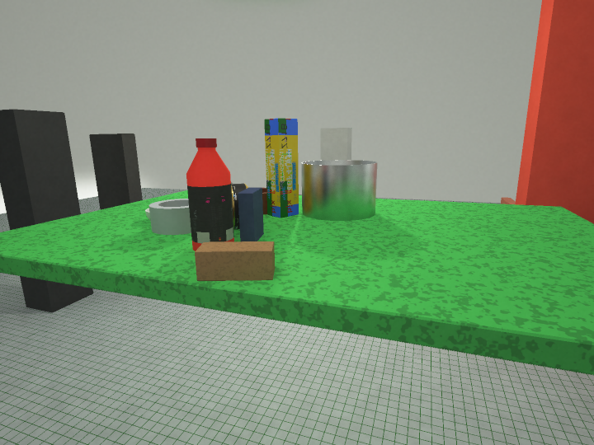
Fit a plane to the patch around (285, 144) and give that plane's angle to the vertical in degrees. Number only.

0

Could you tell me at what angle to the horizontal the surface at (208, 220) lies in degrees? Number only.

90

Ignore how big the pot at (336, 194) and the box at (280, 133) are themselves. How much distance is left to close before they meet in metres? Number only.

0.008

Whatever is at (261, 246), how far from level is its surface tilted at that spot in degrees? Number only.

1

